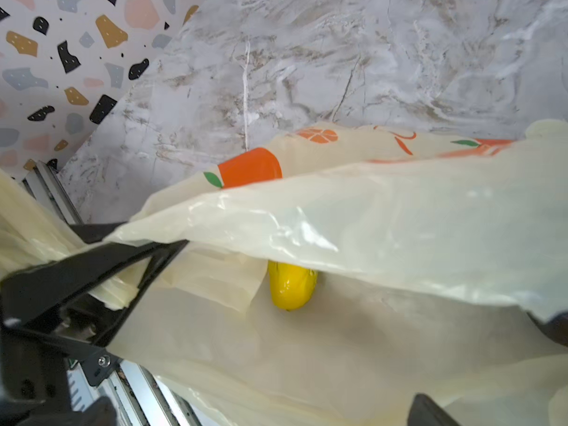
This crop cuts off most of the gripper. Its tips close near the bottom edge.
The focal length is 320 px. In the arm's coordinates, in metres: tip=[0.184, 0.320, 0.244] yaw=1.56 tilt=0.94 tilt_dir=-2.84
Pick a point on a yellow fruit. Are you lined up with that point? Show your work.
Yellow fruit: pixel (289, 286)
Spot straight below the gripper: (356, 387)
Offset right in the picture ≈ -0.048 m
Offset up in the picture ≈ 0.082 m
Picture right, in the arm's axes = (cos(yaw), sin(yaw)) = (cos(1.56), sin(1.56)) = (0.011, 1.000)
Picture up, in the arm's axes = (-sin(yaw), cos(yaw)) = (-1.000, 0.011)
Move = offset right × picture right + offset up × picture up = -0.048 × (0.011, 1.000) + 0.082 × (-1.000, 0.011) = (-0.083, -0.047) m
Target = tip + move = (0.184, 0.320) + (-0.083, -0.047) = (0.101, 0.273) m
Distance to move = √((-0.083)² + (-0.047)²) = 0.095 m
Lined up (within 0.02 m)? 0.095 ≥ 0.02, so no
